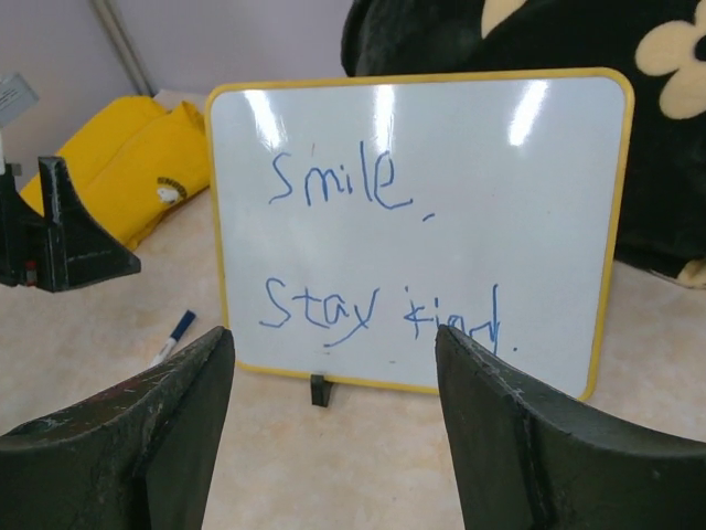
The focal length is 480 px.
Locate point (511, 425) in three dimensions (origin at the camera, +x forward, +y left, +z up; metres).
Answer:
(0.081, -0.027, -0.027)

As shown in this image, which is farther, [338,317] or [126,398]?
[338,317]

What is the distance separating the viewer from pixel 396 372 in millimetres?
451

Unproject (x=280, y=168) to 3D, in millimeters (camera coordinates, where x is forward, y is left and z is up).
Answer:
(426, 65, 86)

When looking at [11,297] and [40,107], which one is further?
[40,107]

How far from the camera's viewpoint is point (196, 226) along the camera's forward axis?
67.2 centimetres

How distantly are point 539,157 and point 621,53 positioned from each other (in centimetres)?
14.8

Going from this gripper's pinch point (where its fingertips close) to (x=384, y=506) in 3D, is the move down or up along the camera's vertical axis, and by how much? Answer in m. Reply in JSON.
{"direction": "down", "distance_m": 0.190}

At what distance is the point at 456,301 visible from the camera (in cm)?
41.8

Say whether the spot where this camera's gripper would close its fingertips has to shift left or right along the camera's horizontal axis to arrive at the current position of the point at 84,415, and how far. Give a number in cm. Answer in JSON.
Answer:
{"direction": "left", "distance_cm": 4.1}

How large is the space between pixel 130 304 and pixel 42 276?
25.6 centimetres

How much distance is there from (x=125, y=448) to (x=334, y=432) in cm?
40.8

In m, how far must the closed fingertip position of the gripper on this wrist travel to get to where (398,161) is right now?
0.275

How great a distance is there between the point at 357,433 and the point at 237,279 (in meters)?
0.189

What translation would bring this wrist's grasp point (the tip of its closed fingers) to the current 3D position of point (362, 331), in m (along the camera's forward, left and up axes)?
(0.300, -0.014, -0.041)

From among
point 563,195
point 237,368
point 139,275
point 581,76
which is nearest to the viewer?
point 581,76

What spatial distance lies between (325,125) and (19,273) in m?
0.261

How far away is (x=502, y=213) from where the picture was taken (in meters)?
0.388

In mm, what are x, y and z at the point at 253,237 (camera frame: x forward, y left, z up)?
(451, 95, 26)

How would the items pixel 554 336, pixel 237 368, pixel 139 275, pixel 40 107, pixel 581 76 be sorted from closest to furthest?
pixel 581 76, pixel 554 336, pixel 237 368, pixel 139 275, pixel 40 107

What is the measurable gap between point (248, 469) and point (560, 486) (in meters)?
0.439

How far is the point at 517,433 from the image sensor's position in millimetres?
78

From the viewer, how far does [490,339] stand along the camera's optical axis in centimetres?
42.0

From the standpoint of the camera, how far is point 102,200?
0.657 metres

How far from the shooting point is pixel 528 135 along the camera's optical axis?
1.203 ft

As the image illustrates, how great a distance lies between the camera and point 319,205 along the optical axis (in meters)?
0.426

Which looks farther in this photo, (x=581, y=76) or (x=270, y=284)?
(x=270, y=284)
